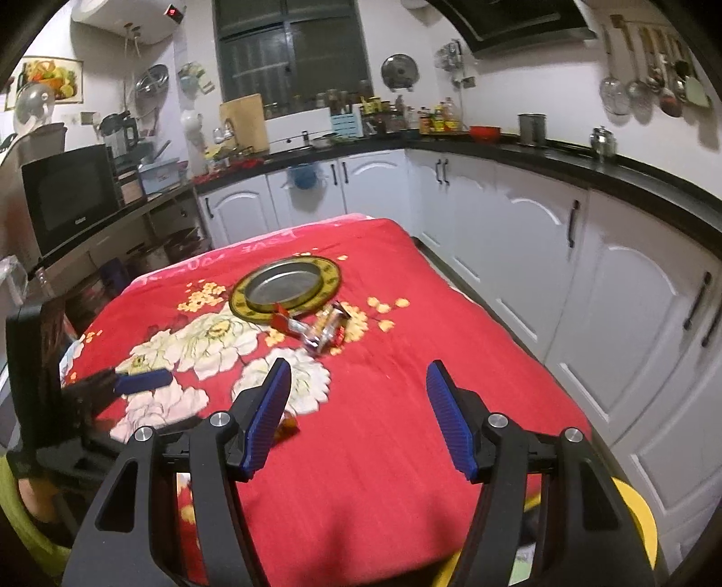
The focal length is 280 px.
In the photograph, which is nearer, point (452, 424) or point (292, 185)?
point (452, 424)

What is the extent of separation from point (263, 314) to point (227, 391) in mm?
146

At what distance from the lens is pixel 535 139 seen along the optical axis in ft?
2.791

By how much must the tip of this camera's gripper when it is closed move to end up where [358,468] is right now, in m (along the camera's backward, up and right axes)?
(-0.078, -0.112, -0.002)

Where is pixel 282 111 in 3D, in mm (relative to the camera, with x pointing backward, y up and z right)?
(-1713, 1412, -586)

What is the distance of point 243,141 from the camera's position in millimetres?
1667

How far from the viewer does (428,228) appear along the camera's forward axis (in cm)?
155.2

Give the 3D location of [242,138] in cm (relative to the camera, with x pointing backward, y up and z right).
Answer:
(-165.3, 115.1, -84.6)

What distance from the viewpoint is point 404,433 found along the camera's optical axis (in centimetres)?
23.2

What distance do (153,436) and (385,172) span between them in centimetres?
167.9

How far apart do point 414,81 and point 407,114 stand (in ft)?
1.070

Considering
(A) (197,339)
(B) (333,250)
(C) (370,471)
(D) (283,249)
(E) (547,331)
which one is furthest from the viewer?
(E) (547,331)

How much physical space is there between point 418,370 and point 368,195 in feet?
4.792

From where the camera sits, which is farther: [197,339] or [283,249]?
[283,249]

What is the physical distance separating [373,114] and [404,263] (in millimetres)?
1807

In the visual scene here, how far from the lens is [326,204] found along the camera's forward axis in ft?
5.126

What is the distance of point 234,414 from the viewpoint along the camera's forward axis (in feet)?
0.267

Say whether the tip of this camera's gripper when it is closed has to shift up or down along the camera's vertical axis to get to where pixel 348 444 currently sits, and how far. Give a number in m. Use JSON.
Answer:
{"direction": "down", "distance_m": 0.100}

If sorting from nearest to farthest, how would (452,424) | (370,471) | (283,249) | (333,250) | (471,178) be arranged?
(452,424), (370,471), (333,250), (283,249), (471,178)

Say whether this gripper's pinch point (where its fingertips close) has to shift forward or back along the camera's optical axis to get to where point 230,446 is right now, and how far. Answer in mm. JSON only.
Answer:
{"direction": "back", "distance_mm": 62}

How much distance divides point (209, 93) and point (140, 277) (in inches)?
66.34

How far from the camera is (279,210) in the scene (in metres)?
1.521

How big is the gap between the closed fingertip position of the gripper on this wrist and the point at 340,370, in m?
0.186

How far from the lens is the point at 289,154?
5.087 feet

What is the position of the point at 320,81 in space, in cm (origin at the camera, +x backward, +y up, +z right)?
(-165.3, 166.1, -30.1)

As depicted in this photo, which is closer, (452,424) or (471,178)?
(452,424)

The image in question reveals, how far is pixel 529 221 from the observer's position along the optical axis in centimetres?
71.6
